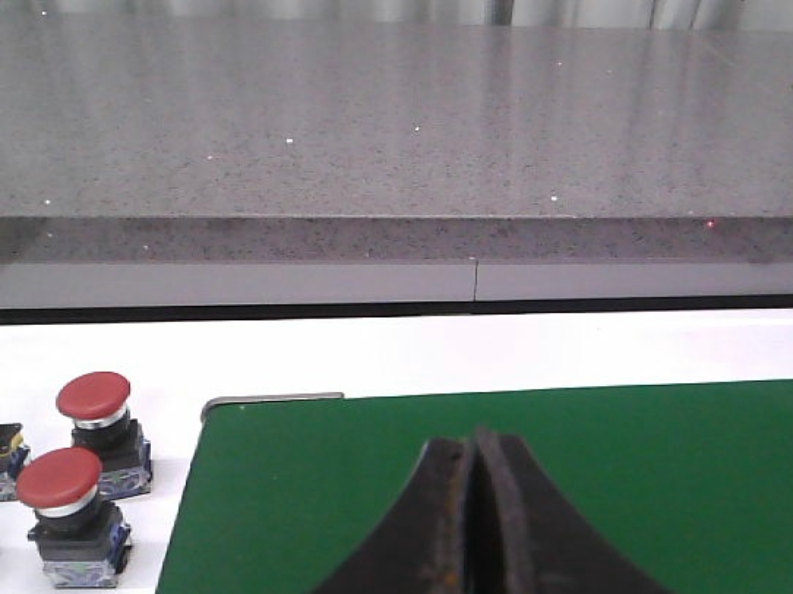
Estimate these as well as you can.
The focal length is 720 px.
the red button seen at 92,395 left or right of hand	Left
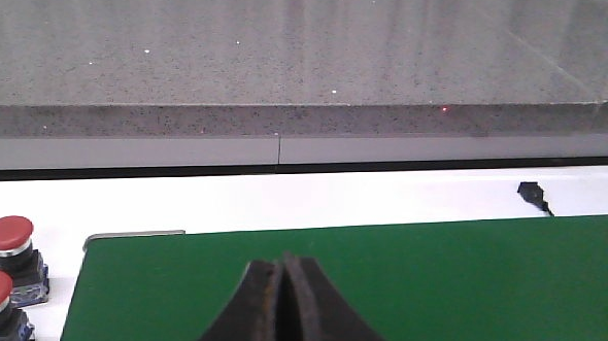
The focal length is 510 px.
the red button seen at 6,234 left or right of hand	Left
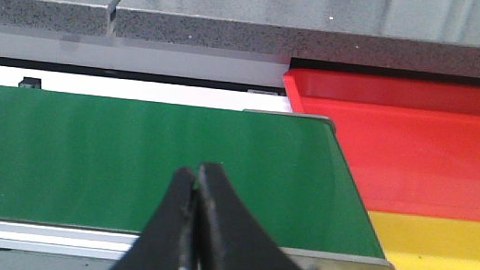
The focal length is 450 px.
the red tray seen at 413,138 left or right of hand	Right
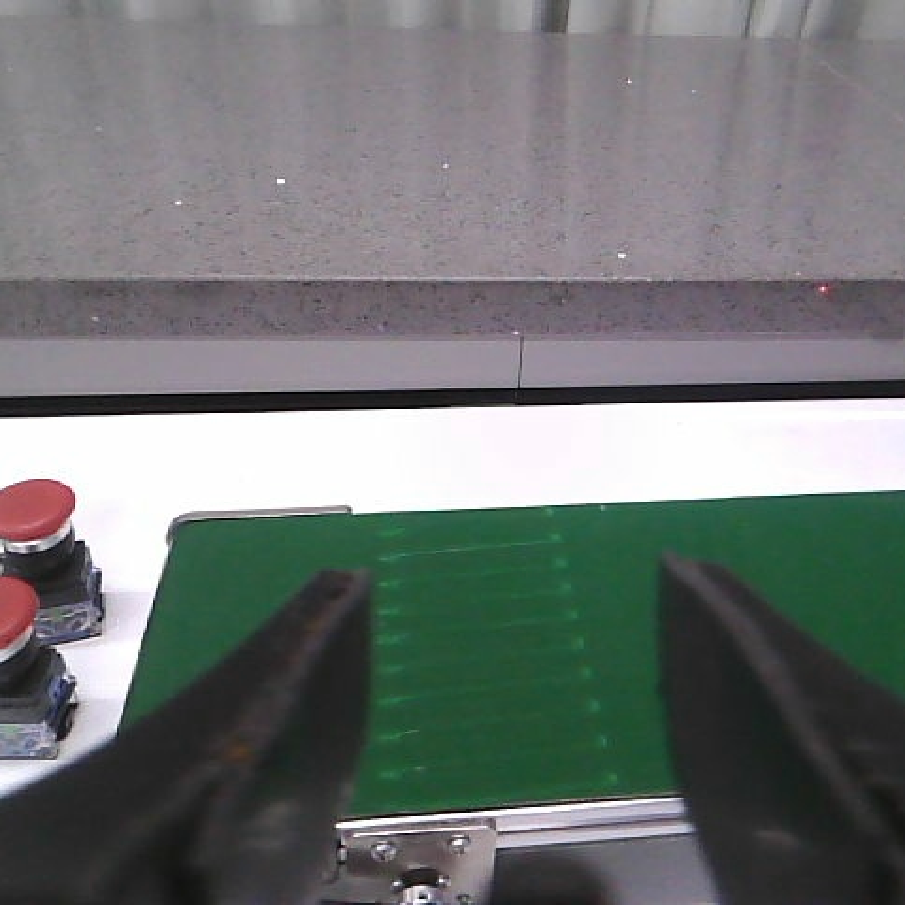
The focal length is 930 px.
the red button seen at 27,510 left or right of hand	Left
